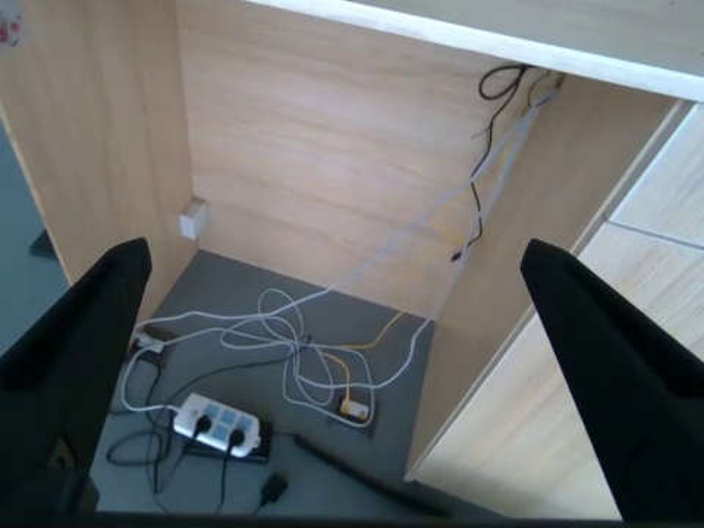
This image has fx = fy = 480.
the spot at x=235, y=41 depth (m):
0.93
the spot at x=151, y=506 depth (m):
0.95
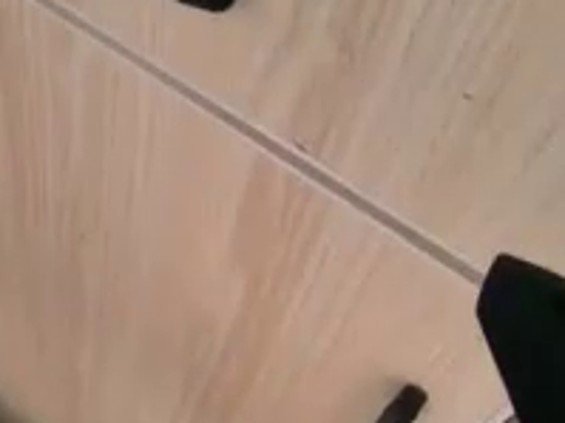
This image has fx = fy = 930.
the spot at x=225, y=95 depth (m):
0.38
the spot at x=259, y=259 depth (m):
0.46
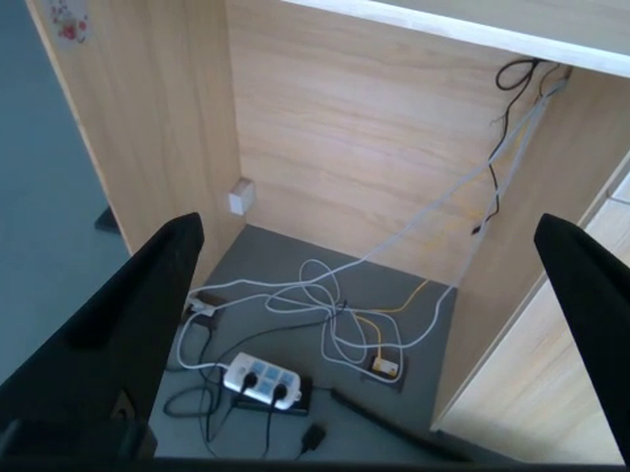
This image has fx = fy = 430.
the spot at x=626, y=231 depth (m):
0.48
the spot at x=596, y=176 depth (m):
0.51
